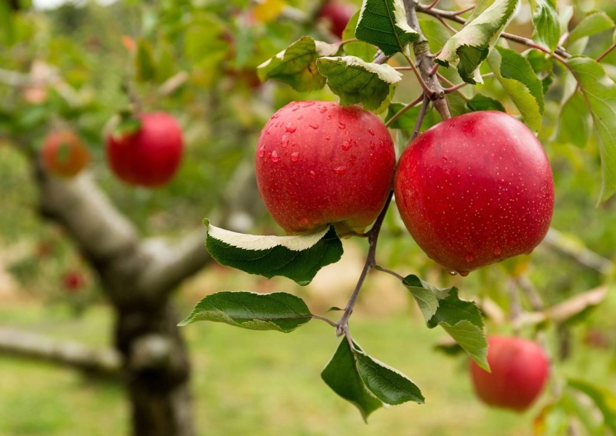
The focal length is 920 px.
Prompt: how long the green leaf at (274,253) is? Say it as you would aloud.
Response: three inches

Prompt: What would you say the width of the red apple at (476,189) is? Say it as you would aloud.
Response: three inches

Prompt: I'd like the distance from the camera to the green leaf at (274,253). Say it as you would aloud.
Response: eighteen inches

